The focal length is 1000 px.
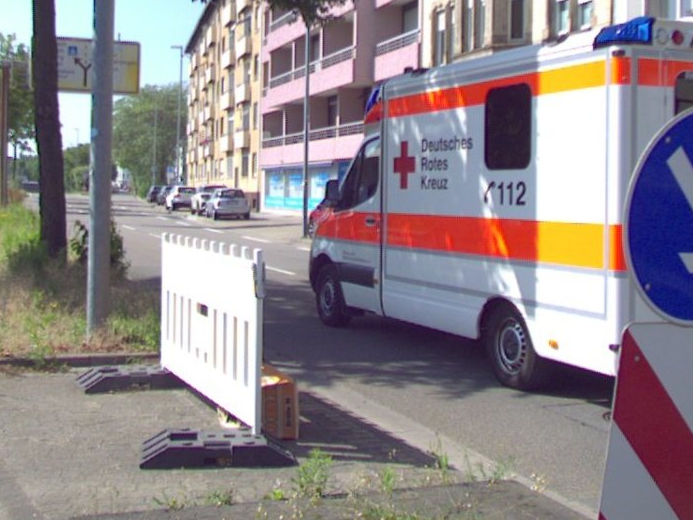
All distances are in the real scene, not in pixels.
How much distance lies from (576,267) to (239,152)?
5501 cm

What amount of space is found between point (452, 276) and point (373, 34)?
30714mm

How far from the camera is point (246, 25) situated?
61023mm

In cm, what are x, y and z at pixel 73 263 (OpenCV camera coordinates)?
(-428, 5, 1535)

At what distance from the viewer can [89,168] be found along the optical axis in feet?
28.3

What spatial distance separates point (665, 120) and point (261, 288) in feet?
10.3

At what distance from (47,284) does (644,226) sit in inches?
448

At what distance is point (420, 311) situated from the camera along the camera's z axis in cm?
934

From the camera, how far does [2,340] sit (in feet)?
27.1

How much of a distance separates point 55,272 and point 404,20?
27.3m

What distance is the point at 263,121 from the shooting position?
2174 inches

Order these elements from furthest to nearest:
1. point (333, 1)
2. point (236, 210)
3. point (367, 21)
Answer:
point (236, 210), point (367, 21), point (333, 1)

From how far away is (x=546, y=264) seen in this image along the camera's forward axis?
296 inches

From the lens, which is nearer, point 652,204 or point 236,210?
point 652,204

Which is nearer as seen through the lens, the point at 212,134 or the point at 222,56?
the point at 222,56

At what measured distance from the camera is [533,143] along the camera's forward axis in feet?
24.7

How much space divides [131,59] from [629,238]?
1576 inches

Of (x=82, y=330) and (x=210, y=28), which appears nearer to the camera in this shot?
(x=82, y=330)

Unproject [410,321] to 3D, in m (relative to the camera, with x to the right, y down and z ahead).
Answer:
(0.59, 0.55, 9.53)

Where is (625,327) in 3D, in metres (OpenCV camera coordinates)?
(1.86, 0.43, 6.94)

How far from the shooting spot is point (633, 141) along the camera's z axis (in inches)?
94.9

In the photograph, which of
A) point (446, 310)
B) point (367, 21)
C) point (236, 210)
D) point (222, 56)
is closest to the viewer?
point (446, 310)

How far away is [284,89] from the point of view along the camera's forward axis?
155 feet
